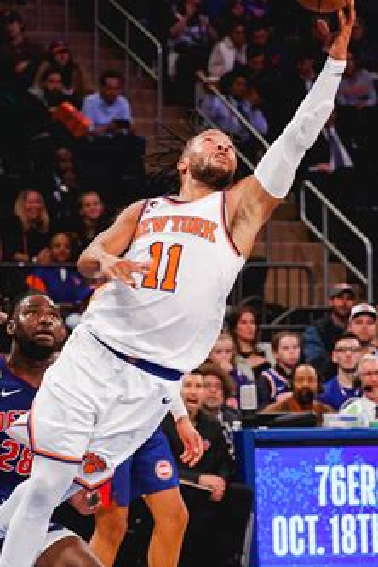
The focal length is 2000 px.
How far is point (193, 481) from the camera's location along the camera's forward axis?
12734mm

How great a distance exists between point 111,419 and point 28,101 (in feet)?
35.2

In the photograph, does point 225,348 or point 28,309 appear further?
point 225,348

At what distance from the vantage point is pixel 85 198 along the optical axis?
641 inches

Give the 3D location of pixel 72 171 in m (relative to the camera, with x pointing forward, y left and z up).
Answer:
(17.16, 1.00, 0.97)

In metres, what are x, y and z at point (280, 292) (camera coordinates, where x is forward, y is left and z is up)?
(18.47, -0.84, -0.08)

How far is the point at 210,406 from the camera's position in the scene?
13.1 m

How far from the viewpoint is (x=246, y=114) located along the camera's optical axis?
19.2m

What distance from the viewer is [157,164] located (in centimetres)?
879

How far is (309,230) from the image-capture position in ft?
63.6

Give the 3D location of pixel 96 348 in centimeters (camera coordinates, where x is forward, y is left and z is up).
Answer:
(726, 34, -24)

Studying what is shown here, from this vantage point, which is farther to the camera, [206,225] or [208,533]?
[208,533]

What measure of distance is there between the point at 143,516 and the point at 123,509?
3.06m

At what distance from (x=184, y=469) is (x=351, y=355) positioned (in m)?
1.85

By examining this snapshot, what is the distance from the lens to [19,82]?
18.0m

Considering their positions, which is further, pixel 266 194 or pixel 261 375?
pixel 261 375

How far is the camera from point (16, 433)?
7.78 m

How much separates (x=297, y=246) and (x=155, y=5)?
10.2 feet

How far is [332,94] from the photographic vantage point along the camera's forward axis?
7.14 meters

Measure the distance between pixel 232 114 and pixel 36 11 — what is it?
8.61 ft

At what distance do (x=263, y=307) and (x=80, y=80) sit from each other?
9.85 feet
